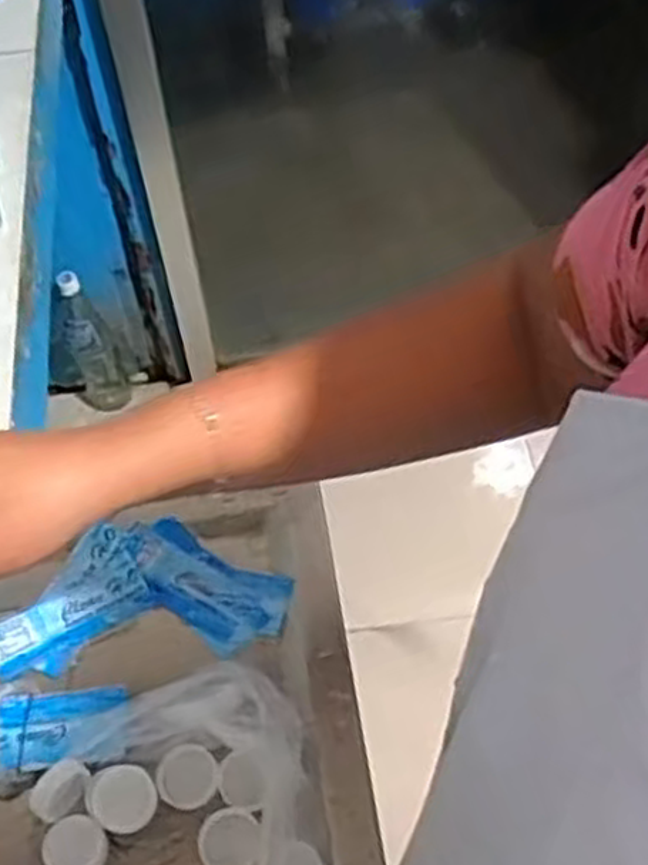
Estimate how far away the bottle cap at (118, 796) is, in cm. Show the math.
Edge pixels: (86, 800), (159, 800)
Real span ≈ 3.7 cm
Span in pixels = 159 - 86 = 73 px
Focal length ≈ 990 px
Distance from the camera = focal length × real span / span in pixels = 990 × 3.7 / 73 = 50.2 cm
